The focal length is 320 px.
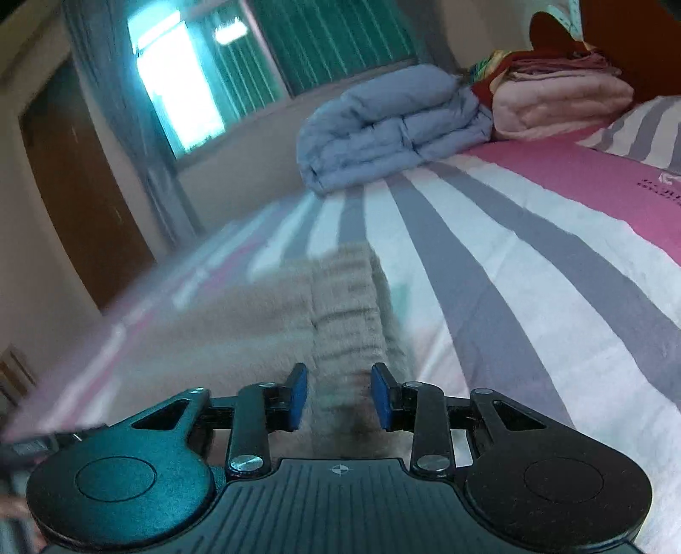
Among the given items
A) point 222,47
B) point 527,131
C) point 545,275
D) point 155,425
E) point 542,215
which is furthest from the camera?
point 222,47

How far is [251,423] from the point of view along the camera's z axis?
0.238 ft

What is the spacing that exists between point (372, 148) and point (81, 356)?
35.55 inches

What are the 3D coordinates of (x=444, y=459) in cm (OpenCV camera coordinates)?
(2.1, 3.4, 5.8)

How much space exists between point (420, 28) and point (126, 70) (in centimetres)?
165.5

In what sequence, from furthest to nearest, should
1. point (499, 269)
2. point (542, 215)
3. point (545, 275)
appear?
1. point (542, 215)
2. point (499, 269)
3. point (545, 275)

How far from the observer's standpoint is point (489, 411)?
75 mm

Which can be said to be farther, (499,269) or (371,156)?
(371,156)

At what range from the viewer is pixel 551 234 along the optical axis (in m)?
0.248

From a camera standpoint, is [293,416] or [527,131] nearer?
[293,416]

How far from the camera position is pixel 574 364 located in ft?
0.440

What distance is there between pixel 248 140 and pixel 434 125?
1.208 meters

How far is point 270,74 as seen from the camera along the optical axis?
144.4cm

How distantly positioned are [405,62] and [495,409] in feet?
6.142

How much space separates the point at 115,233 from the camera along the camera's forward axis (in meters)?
1.729

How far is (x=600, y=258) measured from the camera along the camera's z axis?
7.39 inches

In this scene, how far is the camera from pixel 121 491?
0.131ft

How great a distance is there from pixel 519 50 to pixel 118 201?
2204 millimetres

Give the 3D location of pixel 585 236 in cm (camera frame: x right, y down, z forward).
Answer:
(21.7, -5.2, 22.1)

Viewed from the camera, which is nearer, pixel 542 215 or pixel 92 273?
pixel 542 215

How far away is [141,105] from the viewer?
133.3cm

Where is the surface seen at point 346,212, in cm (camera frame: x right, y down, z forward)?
(0.7, -15.2, 58.2)

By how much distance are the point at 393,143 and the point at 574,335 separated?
730mm
